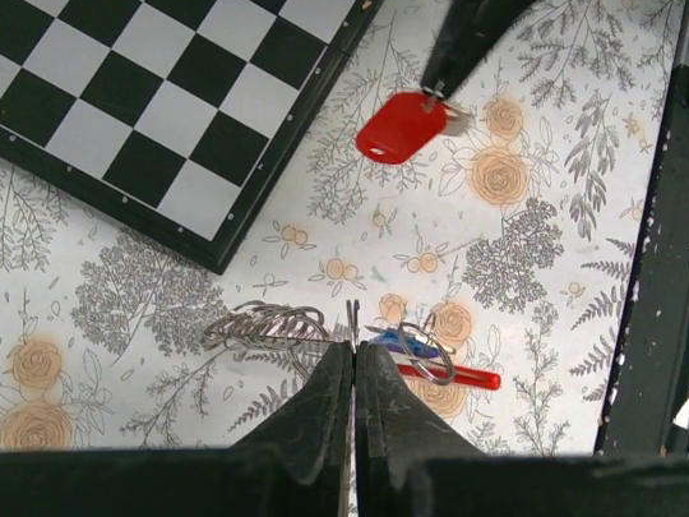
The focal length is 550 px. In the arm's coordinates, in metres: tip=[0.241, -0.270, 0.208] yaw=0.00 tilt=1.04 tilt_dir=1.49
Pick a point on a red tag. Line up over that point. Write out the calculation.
Red tag: pixel (406, 123)
Going straight down, the gripper lands at: (321, 368)
Gap right in the picture: about 0.019 m
Gap up in the picture: about 0.081 m
Picture right, in the arm's axes = (cos(yaw), sin(yaw)) = (cos(0.00), sin(0.00)) = (1.000, 0.000)
Picture up, in the arm's axes = (-sin(yaw), cos(yaw)) = (0.000, 1.000)
Move = gap right * picture right + gap up * picture up = 0.019 * (1.000, 0.000) + 0.081 * (0.000, 1.000) = (0.019, 0.081) m
Target = tip + move = (0.241, -0.270) + (0.019, 0.081) = (0.260, -0.189) m
Distance to move = sqrt(0.019^2 + 0.081^2) = 0.083 m
Lined up before the move (within 0.02 m)? 0.083 >= 0.02, so no
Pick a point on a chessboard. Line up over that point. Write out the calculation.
Chessboard: pixel (139, 84)
Going straight down, the gripper lands at: (321, 368)
Gap right in the picture: about -0.111 m
Gap up in the picture: about 0.163 m
Picture right, in the arm's axes = (cos(yaw), sin(yaw)) = (cos(0.00), sin(0.00)) = (1.000, 0.000)
Picture up, in the arm's axes = (-sin(yaw), cos(yaw)) = (0.000, 1.000)
Move = gap right * picture right + gap up * picture up = -0.111 * (1.000, 0.000) + 0.163 * (0.000, 1.000) = (-0.111, 0.163) m
Target = tip + move = (0.241, -0.270) + (-0.111, 0.163) = (0.130, -0.107) m
Distance to move = sqrt((-0.111)^2 + 0.163^2) = 0.197 m
Lined up before the move (within 0.02 m)? 0.197 >= 0.02, so no
